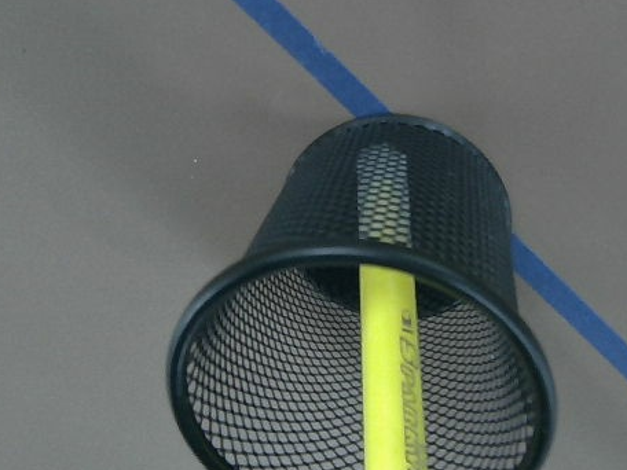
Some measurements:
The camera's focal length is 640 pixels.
Operator: Need depth of the yellow pen @ x=391, y=414 from the camera.
[1] 160 mm
[2] 233 mm
Robot: 1
Operator: Need depth of the surface at x=220, y=297 from the camera.
[1] 149 mm
[2] 90 mm
Robot: 1
Operator: Need depth of the surface at x=524, y=182 from the camera.
[1] 101 mm
[2] 213 mm
[3] 48 mm
Robot: 2
Operator: Need depth of the surface at x=594, y=28 from the camera.
[1] 910 mm
[2] 536 mm
[3] 186 mm
[4] 316 mm
Robot: 3
